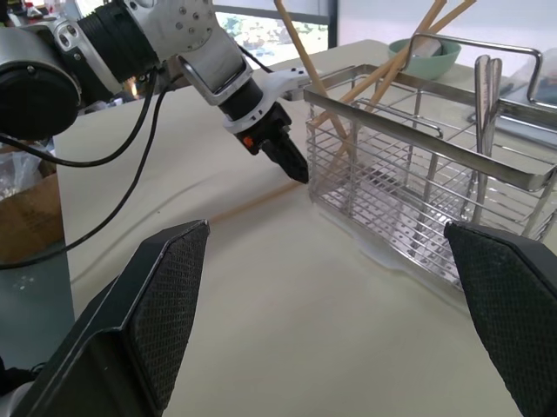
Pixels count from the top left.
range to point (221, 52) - 30.9 cm
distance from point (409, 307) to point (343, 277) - 6.2 cm
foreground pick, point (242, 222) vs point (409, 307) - point (409, 307)
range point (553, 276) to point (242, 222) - 33.4 cm
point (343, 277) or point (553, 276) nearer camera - point (553, 276)
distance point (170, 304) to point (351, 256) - 28.3 cm
